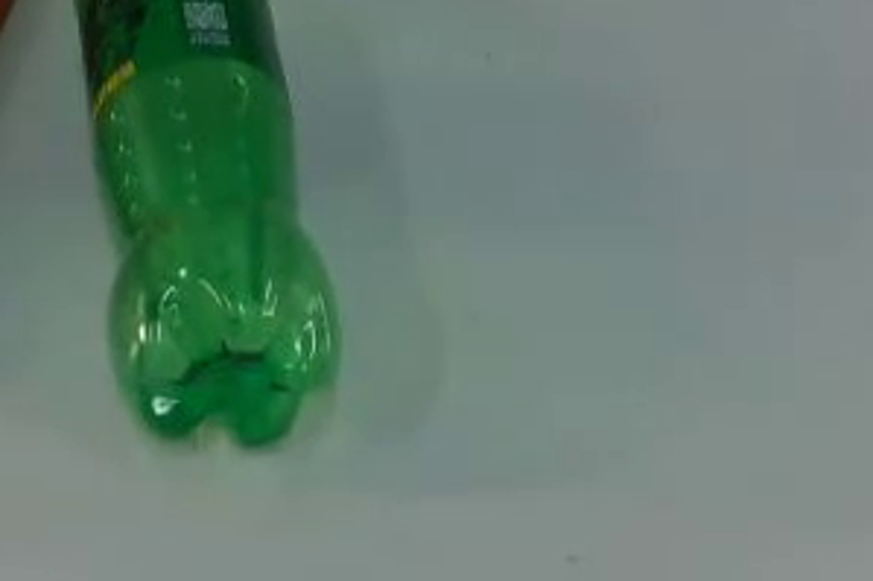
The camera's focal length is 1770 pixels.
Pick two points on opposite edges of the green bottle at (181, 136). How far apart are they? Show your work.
Real size ≈ 5.6 cm
Endpoints: (97, 145), (291, 125)
Size in pixels = √((291 - 97)² + (145 - 125)²) = 195 px
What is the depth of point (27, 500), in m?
0.48
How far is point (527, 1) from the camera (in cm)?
60.8
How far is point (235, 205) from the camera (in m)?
0.47
